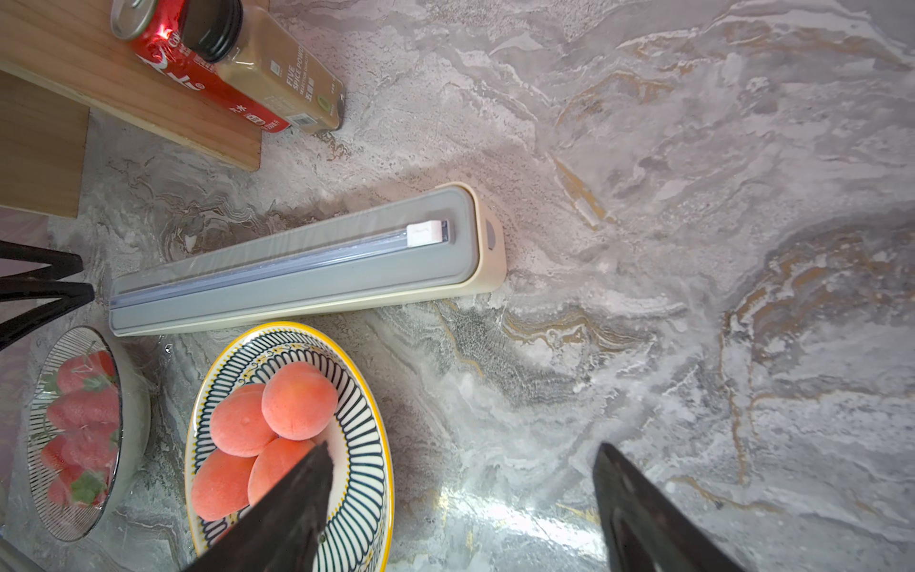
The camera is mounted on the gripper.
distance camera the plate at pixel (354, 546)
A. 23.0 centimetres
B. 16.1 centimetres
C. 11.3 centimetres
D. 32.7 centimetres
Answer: A
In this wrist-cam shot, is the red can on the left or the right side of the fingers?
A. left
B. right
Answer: A
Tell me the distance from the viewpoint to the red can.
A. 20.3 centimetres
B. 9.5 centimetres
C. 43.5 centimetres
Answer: A
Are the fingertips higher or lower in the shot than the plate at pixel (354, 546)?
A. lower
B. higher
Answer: B
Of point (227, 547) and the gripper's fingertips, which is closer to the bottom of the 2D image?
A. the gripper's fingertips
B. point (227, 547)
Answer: B
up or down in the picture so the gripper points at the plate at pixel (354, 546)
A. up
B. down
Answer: B
